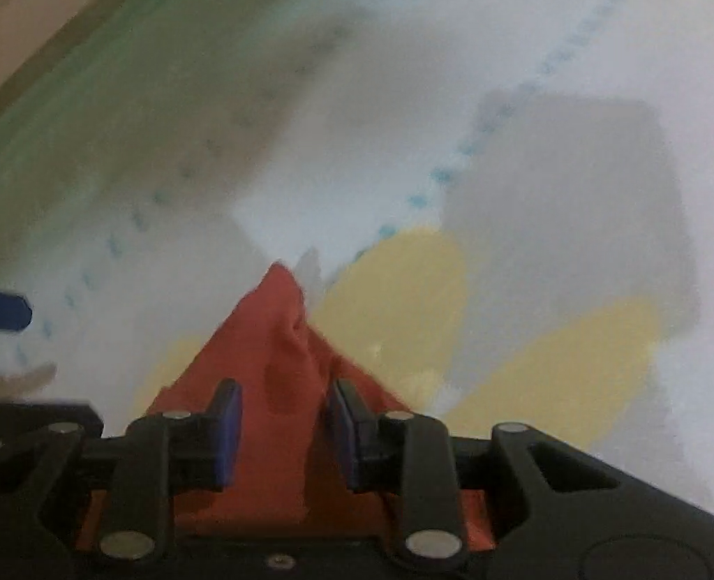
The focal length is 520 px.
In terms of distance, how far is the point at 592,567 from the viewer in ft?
0.17

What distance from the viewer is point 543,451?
85 mm

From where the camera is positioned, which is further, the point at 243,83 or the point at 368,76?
the point at 243,83

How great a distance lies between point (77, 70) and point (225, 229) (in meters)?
0.40

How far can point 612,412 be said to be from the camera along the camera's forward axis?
0.509 feet

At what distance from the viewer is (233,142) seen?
0.30m

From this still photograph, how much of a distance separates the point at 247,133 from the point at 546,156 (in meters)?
0.18

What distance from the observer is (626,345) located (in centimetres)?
16.4

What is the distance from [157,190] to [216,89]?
94 mm

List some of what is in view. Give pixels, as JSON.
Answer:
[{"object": "pants", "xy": [271, 319]}]

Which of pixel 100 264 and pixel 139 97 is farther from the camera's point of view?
pixel 139 97

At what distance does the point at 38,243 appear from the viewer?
0.34m

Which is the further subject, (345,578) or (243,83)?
(243,83)

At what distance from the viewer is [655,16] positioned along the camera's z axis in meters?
0.23

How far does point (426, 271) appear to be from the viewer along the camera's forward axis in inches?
8.27

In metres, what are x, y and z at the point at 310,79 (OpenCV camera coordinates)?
(-0.027, -0.131, 0.310)

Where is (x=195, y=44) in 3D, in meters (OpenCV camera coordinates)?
(-0.137, -0.216, 0.409)

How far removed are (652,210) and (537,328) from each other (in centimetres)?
6.9
